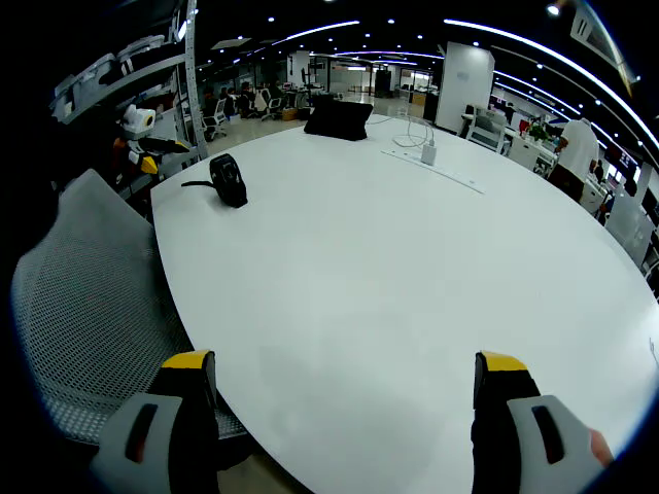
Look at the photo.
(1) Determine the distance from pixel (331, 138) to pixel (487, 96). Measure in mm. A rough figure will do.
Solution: About 5305mm, straight-line.
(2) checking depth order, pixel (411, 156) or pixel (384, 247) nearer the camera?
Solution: Pixel (384, 247), it seems.
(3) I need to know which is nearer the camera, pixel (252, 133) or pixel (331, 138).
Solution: Pixel (331, 138), I think.
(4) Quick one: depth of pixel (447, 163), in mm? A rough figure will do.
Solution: Somewhere near 557mm.
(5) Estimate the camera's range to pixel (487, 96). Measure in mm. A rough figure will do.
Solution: 3120mm, roughly.
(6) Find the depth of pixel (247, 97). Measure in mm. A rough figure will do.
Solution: Looks like 3835mm.
